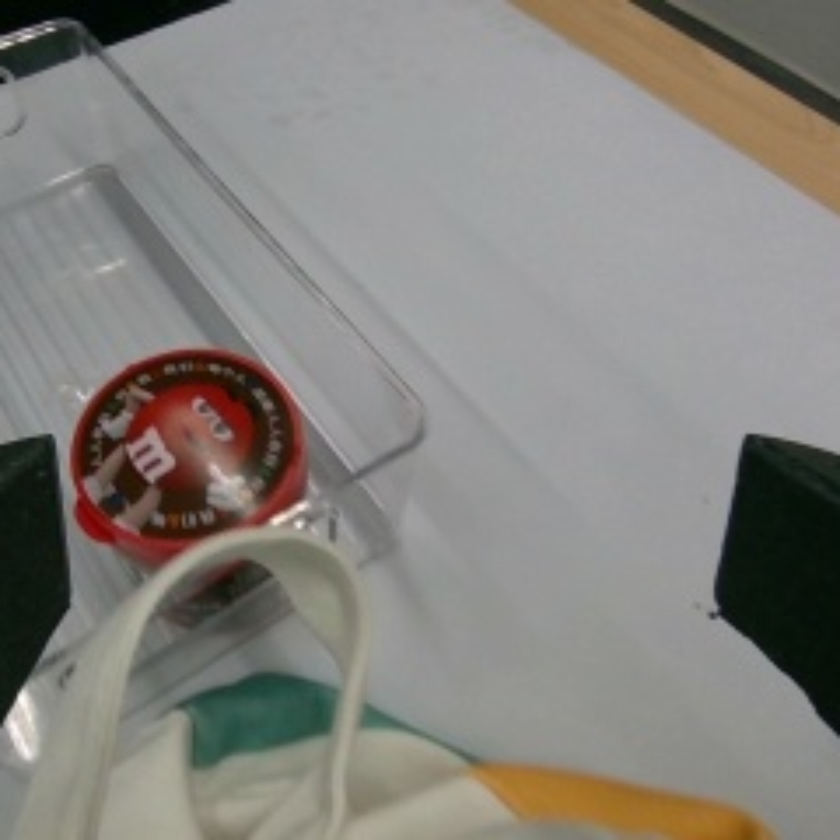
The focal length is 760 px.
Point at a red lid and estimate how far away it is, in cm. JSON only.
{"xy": [187, 446], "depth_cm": 20.6}
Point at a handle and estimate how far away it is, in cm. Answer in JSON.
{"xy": [295, 554], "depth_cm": 19.3}
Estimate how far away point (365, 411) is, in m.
0.307
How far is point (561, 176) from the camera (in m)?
0.384
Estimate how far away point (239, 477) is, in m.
0.202
